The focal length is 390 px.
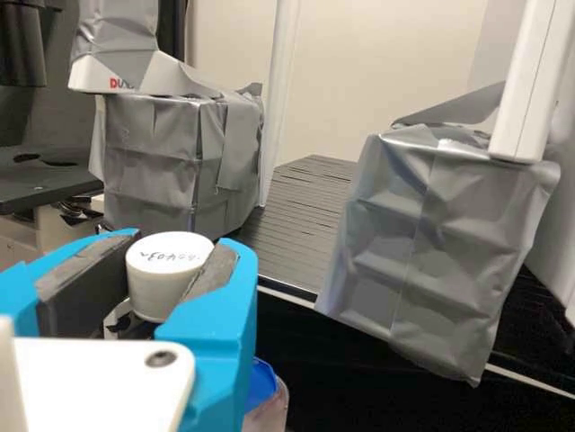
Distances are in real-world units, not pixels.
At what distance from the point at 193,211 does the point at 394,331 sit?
161mm

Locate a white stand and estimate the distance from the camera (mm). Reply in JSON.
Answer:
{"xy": [530, 81], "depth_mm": 160}

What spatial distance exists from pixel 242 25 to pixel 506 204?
1019mm

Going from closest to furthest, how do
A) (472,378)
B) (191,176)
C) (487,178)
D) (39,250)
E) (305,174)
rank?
(487,178), (472,378), (191,176), (39,250), (305,174)

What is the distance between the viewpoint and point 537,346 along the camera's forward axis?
0.773 feet

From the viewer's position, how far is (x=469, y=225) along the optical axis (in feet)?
0.604

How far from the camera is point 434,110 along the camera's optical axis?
239mm

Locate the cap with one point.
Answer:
(169,271)

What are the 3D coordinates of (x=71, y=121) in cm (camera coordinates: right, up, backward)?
(-46.8, 20.6, -86.1)

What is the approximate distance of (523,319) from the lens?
10.32 inches

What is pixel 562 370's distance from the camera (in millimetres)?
219

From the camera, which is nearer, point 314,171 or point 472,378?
point 472,378

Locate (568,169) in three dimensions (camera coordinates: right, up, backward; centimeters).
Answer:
(14.9, 2.5, -21.1)

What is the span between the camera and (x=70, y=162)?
0.430 metres

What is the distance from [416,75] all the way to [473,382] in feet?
2.641

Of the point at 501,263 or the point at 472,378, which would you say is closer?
the point at 501,263

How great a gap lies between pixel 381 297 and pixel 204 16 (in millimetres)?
1093

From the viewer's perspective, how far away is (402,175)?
19.2 centimetres

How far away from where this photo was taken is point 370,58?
918mm
